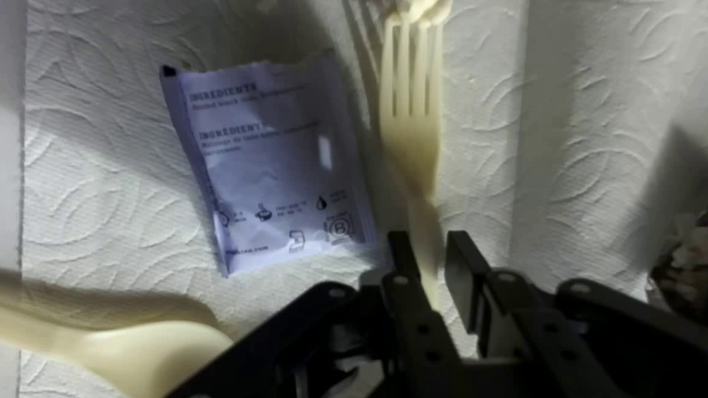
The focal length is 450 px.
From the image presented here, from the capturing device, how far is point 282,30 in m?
0.162

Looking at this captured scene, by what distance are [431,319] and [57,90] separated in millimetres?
146

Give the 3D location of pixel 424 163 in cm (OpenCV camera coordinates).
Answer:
(2.5, -1.3, 16.2)

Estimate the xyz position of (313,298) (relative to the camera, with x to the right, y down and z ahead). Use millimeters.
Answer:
(-11, 26, 117)

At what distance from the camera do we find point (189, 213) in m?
0.161

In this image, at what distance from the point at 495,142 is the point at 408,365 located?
111 mm

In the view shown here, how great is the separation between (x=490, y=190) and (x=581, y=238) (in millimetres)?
42

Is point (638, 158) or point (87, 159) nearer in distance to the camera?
point (87, 159)

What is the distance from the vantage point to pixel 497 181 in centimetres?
17.3

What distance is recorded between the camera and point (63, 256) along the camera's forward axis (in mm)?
157

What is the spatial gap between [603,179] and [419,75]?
0.085 metres

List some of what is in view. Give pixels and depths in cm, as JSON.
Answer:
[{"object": "pale spoon", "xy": [139, 351], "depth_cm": 15.3}, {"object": "purple packet", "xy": [274, 162], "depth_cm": 15.1}, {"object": "pale fork", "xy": [412, 138], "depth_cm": 16.0}]

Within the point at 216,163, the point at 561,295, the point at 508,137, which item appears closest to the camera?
the point at 561,295

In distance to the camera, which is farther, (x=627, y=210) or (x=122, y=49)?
(x=627, y=210)

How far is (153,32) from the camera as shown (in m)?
0.157

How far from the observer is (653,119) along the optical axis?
18.0 cm

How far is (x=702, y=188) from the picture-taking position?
0.600ft

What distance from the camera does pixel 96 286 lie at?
0.158m
